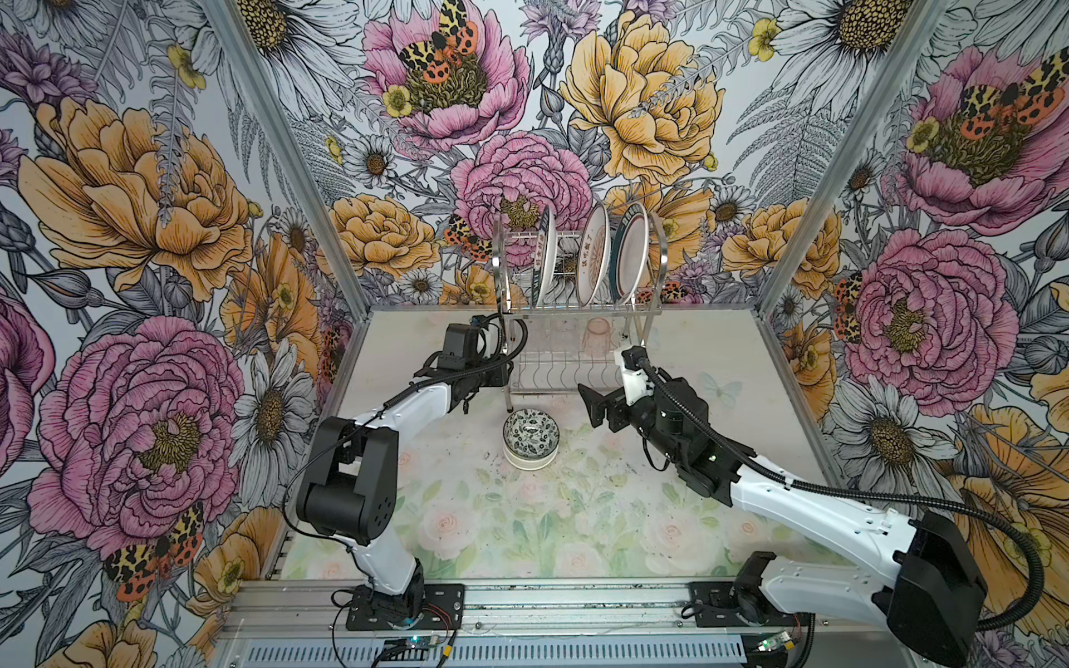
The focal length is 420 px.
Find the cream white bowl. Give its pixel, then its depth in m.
(540, 462), 0.854 m
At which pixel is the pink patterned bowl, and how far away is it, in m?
(529, 432), 0.924 m
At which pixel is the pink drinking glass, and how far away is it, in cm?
(596, 338), 102.6 cm
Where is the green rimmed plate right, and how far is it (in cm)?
(631, 249), 90.6 cm
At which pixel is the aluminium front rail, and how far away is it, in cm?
(494, 605), 76.6 cm
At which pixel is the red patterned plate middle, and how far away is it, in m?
(589, 249), 0.902 m
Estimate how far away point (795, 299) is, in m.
1.152
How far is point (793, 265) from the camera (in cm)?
115.0
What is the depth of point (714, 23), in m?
0.775
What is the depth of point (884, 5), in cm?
75.0
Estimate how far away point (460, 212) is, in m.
1.056
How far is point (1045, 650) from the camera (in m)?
0.574
